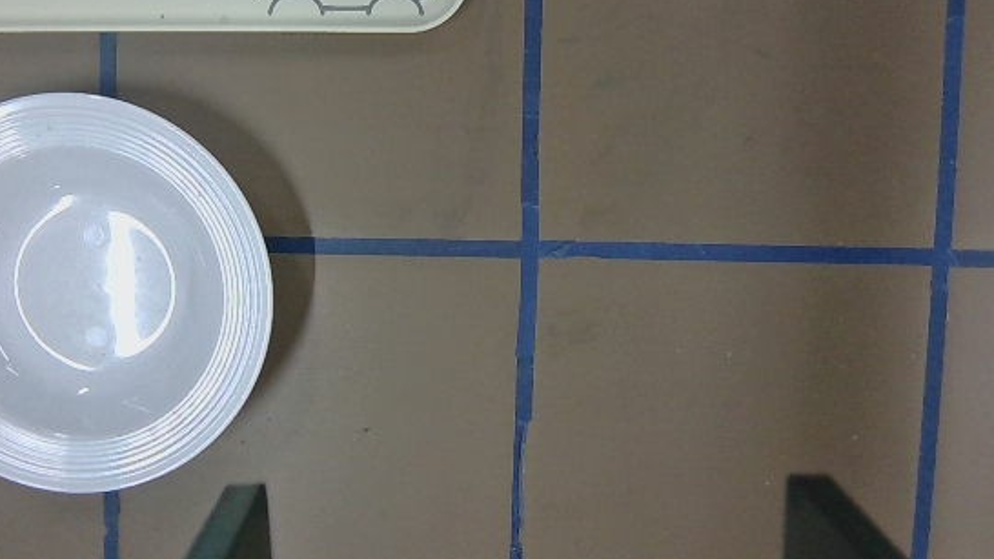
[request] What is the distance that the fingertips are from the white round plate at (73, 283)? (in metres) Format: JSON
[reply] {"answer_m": 0.406}
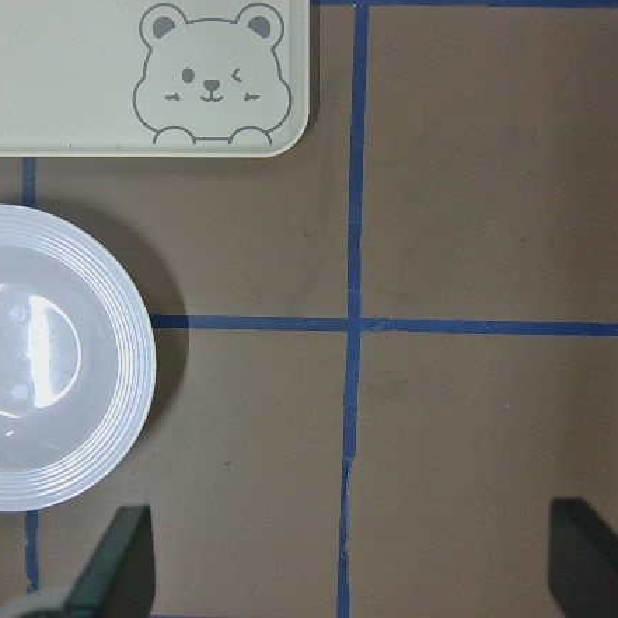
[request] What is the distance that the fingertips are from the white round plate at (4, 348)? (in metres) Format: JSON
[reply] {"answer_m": 0.404}
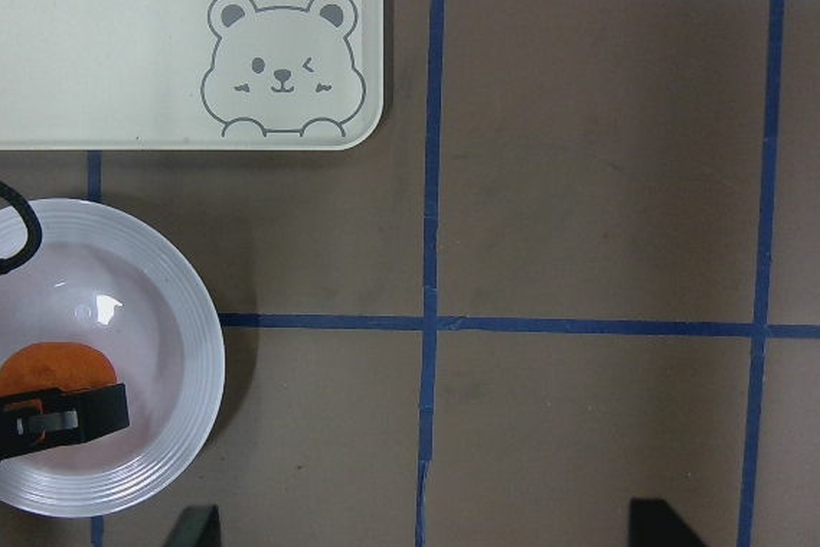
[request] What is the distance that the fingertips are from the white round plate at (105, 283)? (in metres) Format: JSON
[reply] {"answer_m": 0.379}
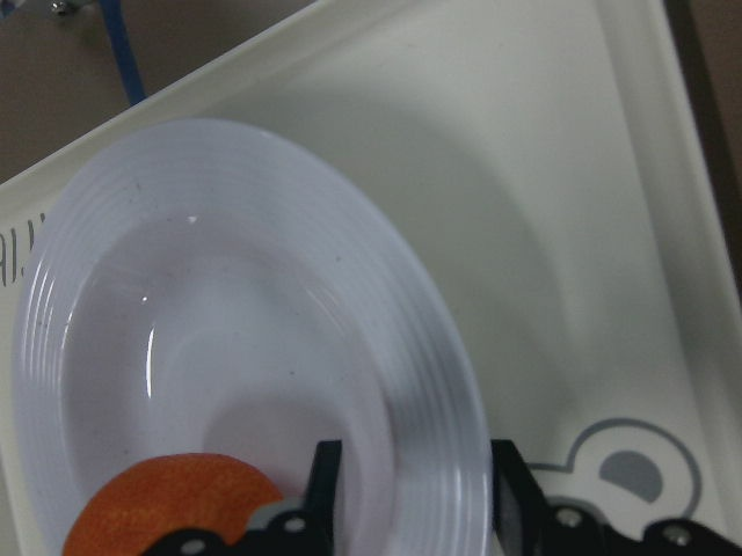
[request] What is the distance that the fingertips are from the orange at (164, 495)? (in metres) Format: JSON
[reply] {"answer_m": 0.079}
